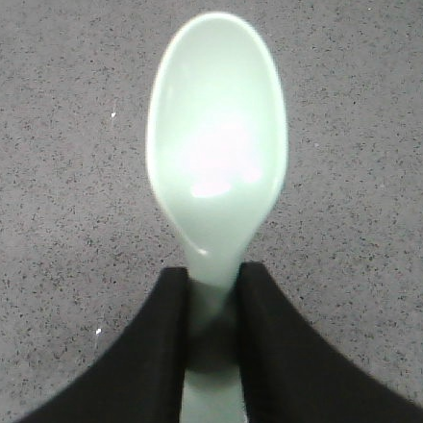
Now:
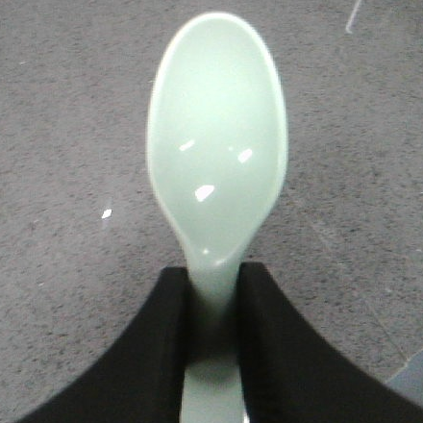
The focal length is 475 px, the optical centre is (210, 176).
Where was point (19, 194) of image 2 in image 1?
[348, 120]
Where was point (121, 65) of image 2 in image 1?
out of view
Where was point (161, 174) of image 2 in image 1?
moved
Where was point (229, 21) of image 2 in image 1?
moved
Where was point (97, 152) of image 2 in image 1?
out of view
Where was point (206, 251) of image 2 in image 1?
moved
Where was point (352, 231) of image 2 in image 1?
out of view
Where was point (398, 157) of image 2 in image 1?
out of view
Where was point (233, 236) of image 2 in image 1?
moved
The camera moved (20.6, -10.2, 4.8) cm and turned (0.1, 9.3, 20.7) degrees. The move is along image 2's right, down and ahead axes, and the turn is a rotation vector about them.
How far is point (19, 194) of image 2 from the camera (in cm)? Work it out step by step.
Same point in image 1: (348, 120)
Lens distortion: small
Without the rotation = (348, 120) rotated by (-0.1, -9.3, -20.7) degrees = (242, 92)
Disparity in x = 242 - 19 = 223 px
Pixels from centre = 242 - 210 = 32 px
Depth = (focal length * move right - pixels from centre * move ahead) / disparity = (475 * 20.6 - 32 * 4.8) / 223 = (9785 - 153.6) / 223 = 9631.4 / 223 = 43.2 cm
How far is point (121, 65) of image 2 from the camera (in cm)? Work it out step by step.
Same point in image 1: out of view, so can't triangulate
Estimated depth: about 50.0 cm
